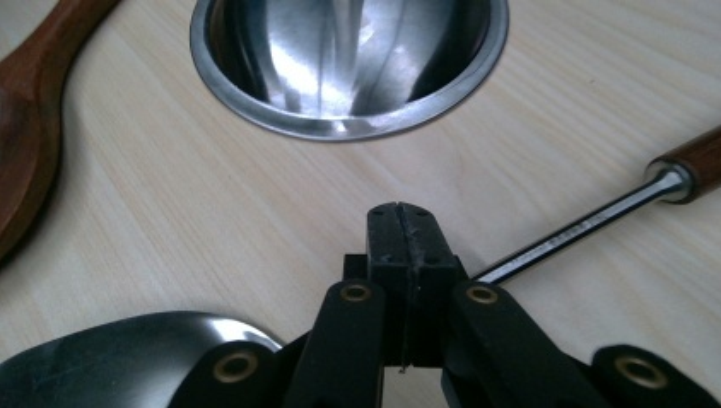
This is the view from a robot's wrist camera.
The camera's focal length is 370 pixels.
For the metal shaft at (578, 226) versus the spot at pixel (93, 91), the deeper object is the spot at pixel (93, 91).
Seen from the camera, the spot at pixel (409, 50) lies at a depth of 15.8 cm.
Seen from the camera, the spot at pixel (156, 330) lies at a depth of 11.9 cm.
The actual distance between the spot at pixel (147, 379) and the metal shaft at (578, 226) is close to 14.3 cm.
The spot at pixel (263, 258) has a depth from the camera of 13.0 cm.
